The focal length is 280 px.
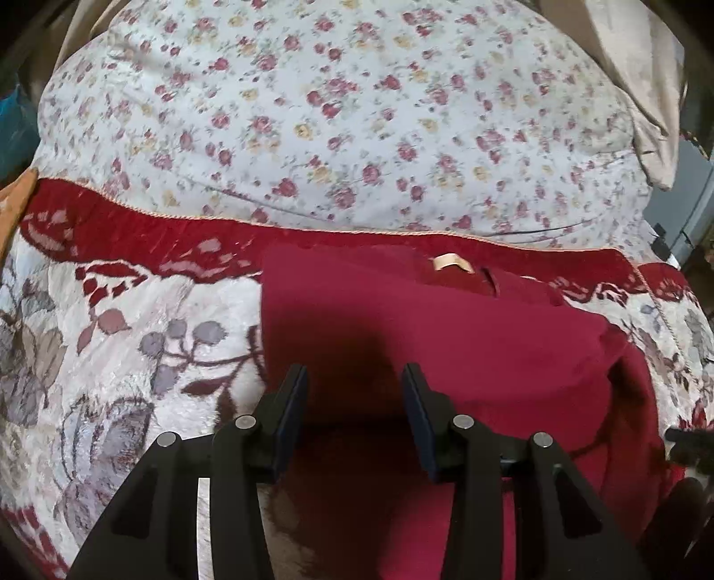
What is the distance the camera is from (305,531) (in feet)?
0.353

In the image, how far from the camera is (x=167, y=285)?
0.211m

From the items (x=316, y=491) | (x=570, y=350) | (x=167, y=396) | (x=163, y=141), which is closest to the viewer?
(x=316, y=491)

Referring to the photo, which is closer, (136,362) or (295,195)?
(136,362)

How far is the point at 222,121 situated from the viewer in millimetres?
277

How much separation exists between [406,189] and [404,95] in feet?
0.469

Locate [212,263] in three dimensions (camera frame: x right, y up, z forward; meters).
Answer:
(-0.150, 0.037, 0.254)

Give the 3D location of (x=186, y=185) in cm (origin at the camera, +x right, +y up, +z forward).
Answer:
(-23.1, 15.3, 29.5)

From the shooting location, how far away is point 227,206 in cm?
32.4

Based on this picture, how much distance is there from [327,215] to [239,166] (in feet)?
0.448

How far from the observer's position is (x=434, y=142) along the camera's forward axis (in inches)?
12.98

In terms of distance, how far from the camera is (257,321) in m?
0.207

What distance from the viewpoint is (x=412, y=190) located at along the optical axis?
0.348 metres

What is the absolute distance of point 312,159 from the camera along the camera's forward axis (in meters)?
0.314

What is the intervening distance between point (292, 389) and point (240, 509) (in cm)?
5.2

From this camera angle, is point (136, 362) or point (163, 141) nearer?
point (136, 362)

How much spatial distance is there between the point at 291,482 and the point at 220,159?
1.174 feet

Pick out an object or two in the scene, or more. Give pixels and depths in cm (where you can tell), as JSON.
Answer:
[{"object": "floral quilt", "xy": [357, 125], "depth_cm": 30.8}, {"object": "dark red garment", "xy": [446, 339]}, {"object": "patterned blanket", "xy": [134, 339], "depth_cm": 16.5}]
